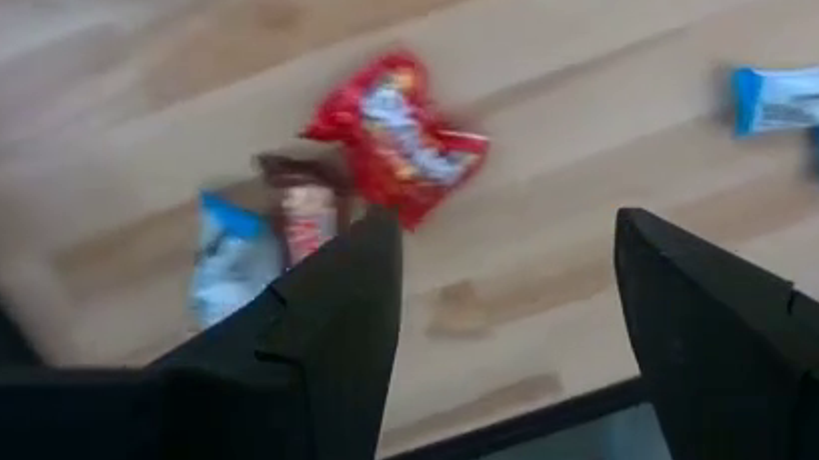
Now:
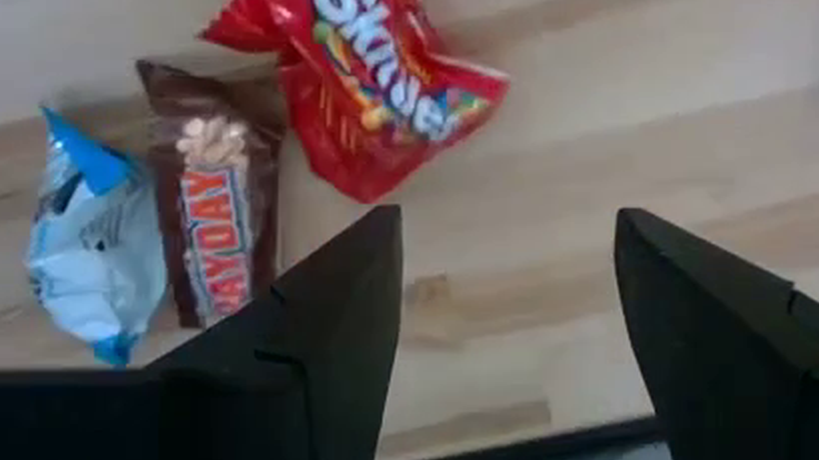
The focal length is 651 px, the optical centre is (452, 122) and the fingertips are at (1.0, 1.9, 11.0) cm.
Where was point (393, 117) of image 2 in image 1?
[418, 171]
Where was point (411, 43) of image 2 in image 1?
[426, 124]
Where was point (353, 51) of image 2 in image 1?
[390, 134]
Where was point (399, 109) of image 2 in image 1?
[422, 165]
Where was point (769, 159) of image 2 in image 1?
[675, 172]
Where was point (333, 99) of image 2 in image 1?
[380, 164]
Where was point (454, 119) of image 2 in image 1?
[458, 168]
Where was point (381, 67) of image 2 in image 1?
[408, 141]
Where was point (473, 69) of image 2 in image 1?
[466, 136]
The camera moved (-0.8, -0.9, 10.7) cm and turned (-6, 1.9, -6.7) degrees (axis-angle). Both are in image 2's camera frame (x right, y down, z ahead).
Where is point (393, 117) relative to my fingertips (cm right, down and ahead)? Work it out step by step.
Match in image 1: (418, 171)
Lens distortion: small, but there's too little parallax to triangulate reliably
Depth ≈ 17.4 cm
Right of the camera = (x − centre x) × depth / focal length = (393 − 452) × 17.4 / 651 = -1.6 cm
Down from the camera = (y − centre y) × depth / focal length = (117 − 122) × 17.4 / 651 = -0.1 cm
Offset = (right, down, depth) − fingertips = (-1.6, -0.1, 17.4) − (1.0, 1.9, 11.0) = (-2.6, -2.0, 6.4) cm
If I closed now, would that point be between the fingertips? no
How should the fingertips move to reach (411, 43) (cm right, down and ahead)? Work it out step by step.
Match in image 1: (426, 124)
Lens distortion: small
Without the rotation = (426, 124) rotated by (6, -1.9, 6.7) degrees = (408, 51)
Shift in y = 51 − 43 = 8 px, too small to triangulate
Depth ≈ 17.2 cm
Right of the camera = (x − centre x) × depth / focal length = (411 − 452) × 17.2 / 651 = -1.1 cm
Down from the camera = (y − centre y) × depth / focal length = (43 − 122) × 17.2 / 651 = -2.1 cm
Offset = (right, down, depth) − fingertips = (-1.1, -2.1, 17.2) − (1.0, 1.9, 11.0) = (-2.1, -4.0, 6.2) cm
If I closed now, would that point be between the fingertips? no
